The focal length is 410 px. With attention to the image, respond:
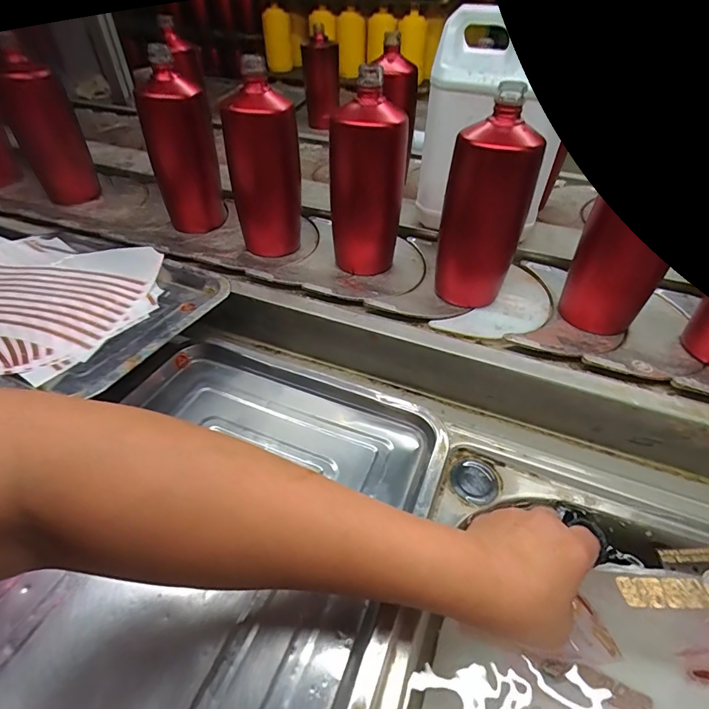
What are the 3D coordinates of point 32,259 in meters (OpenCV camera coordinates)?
(-0.370, -0.109, 0.476)

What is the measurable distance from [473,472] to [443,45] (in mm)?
445

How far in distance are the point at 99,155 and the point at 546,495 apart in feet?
2.943

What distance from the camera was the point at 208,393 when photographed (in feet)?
1.289

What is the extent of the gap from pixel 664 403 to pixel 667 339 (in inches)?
4.77

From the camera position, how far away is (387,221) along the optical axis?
48.9 centimetres

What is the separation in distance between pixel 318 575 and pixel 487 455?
210mm

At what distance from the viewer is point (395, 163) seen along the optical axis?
44.4 cm

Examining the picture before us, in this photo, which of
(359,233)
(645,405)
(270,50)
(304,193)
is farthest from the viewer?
(270,50)

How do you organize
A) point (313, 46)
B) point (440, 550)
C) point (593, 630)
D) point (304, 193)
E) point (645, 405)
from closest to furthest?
1. point (440, 550)
2. point (593, 630)
3. point (645, 405)
4. point (304, 193)
5. point (313, 46)

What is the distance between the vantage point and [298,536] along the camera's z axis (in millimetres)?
184

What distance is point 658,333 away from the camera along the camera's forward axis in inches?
17.58

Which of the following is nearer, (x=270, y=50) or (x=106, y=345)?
(x=106, y=345)

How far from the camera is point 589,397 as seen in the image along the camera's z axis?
361mm

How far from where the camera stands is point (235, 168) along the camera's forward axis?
0.477 metres

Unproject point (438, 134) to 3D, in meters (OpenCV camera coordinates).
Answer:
(0.103, -0.272, 0.511)

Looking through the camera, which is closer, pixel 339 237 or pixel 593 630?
pixel 593 630

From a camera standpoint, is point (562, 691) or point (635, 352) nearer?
point (562, 691)

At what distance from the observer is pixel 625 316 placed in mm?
431

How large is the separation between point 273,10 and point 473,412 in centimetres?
150.1

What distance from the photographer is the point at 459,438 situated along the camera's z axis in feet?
1.186

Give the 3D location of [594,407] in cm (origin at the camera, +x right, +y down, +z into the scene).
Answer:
(21.2, 4.6, 36.5)

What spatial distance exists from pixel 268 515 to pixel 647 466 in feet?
1.229
